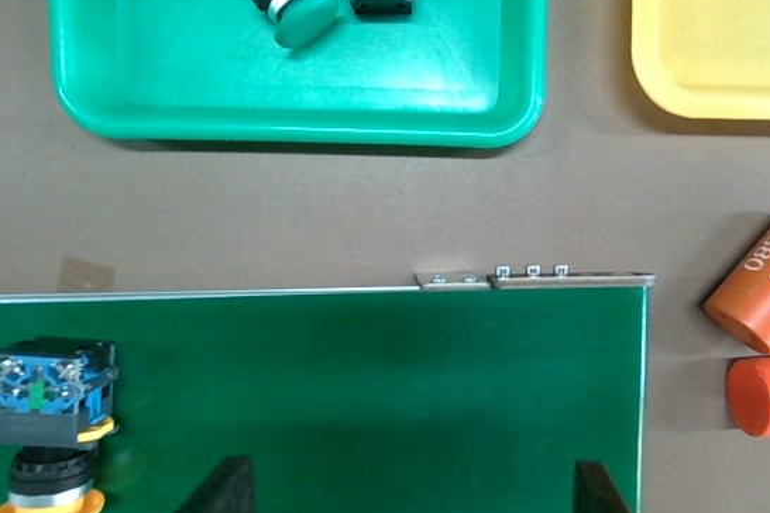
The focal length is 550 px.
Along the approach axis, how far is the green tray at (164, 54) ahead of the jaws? Approx. 0.157 m
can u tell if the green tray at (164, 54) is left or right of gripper Left
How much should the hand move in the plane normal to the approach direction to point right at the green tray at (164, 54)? 0.149 m to the left; 0.166 m up
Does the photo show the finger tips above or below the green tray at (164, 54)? Below
